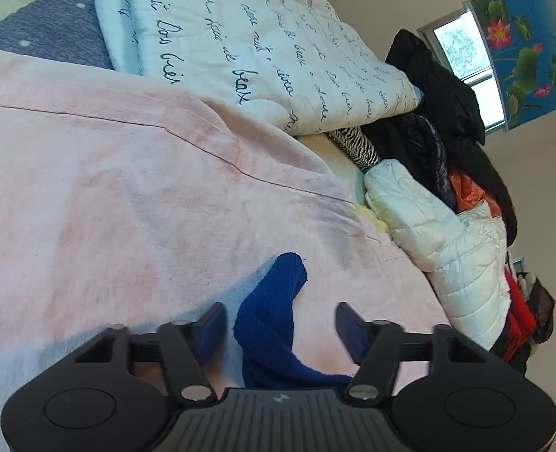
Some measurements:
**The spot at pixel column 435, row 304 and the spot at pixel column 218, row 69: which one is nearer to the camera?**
Looking at the spot at pixel column 435, row 304 and the spot at pixel column 218, row 69, the camera sits closer to the spot at pixel column 218, row 69.

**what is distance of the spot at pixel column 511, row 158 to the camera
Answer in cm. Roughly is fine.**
Seen from the camera, the spot at pixel column 511, row 158 lies at a depth of 188 centimeters.

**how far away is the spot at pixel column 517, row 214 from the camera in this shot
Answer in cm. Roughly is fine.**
The camera is separated from the spot at pixel column 517, row 214 by 180 centimeters.

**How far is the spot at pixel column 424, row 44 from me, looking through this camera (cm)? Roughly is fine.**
The distance between the lens and the spot at pixel column 424, row 44 is 60 centimeters.

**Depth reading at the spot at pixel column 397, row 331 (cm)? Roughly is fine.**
The distance from the camera to the spot at pixel column 397, row 331 is 9 centimeters.

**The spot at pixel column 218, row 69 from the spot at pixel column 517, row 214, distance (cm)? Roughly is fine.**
Going straight from the spot at pixel column 218, row 69 to the spot at pixel column 517, row 214 covers 262 centimeters.

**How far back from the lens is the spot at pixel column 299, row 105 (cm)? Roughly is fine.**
Along the camera's viewing axis, the spot at pixel column 299, row 105 is 26 centimeters out.

